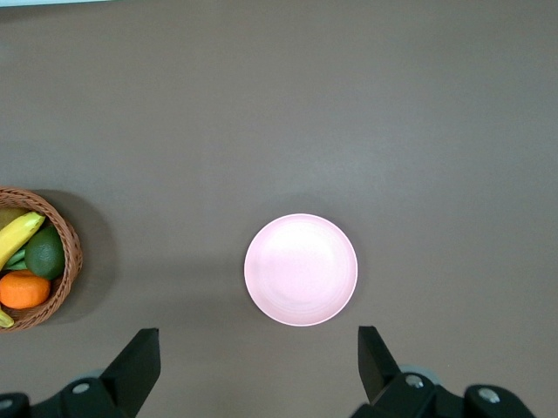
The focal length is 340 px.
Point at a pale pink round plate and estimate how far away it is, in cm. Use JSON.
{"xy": [301, 269], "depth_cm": 60.3}
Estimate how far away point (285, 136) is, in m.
0.608
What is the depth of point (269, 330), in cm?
61.3
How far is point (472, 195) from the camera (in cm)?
59.8
